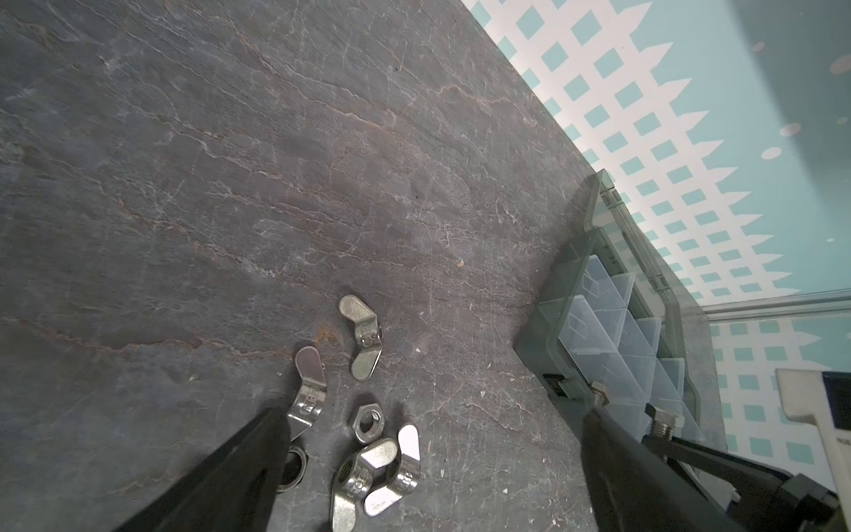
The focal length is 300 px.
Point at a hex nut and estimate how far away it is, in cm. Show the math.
Location: (368, 420)
Opposite edges: (359, 406), (376, 439)
Apparent size = sqrt((376 - 359)**2 + (439 - 406)**2) = 37 px
Physical size ~ 2.4 cm
Depth = focal length * physical size / apparent size = 300 * 2.4 / 37 = 19.5 cm
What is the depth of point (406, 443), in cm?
20.2
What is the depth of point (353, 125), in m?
0.258
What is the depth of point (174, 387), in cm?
15.4
